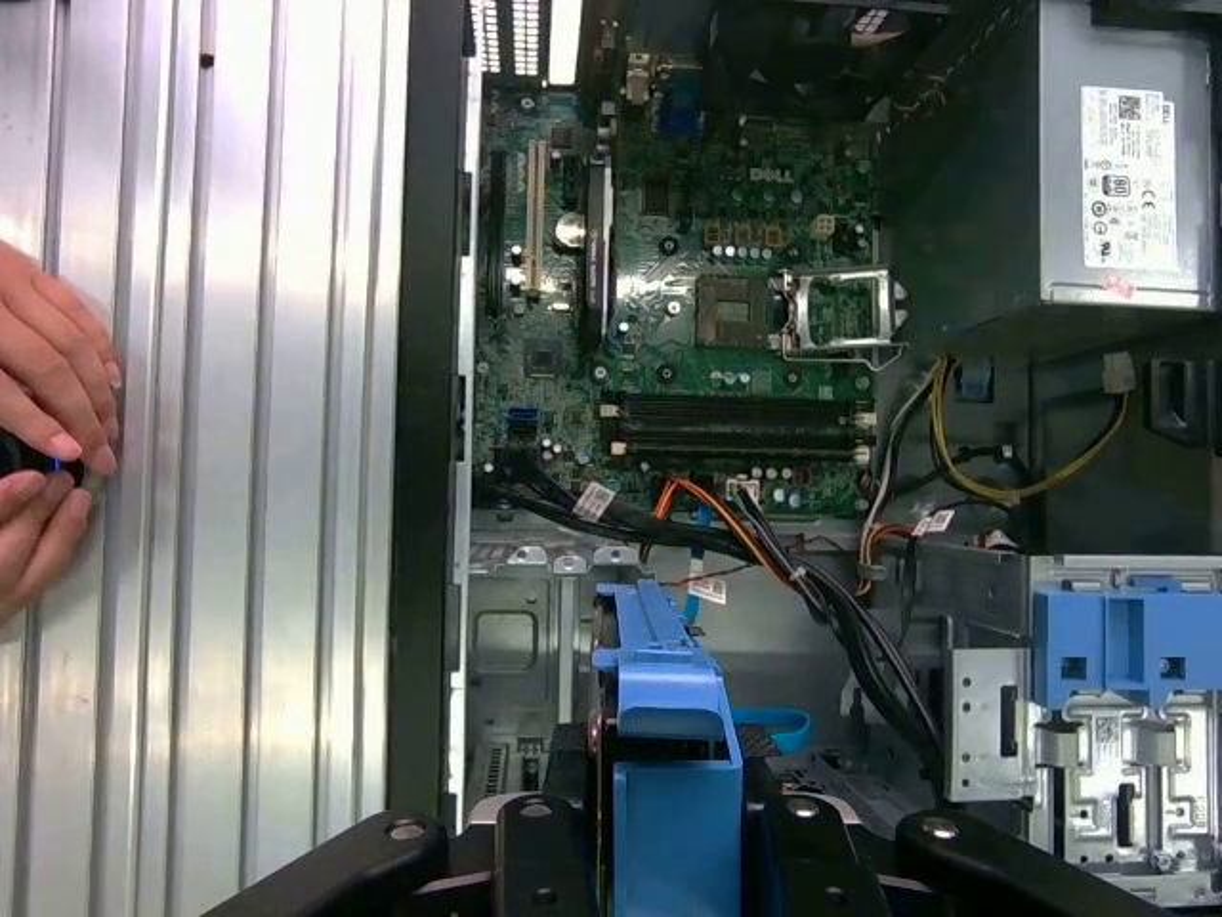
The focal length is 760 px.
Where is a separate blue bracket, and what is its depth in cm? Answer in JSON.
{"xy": [676, 816], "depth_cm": 12.3}
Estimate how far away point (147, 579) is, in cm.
42.8
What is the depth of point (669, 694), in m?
0.128
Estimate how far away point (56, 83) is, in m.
0.432
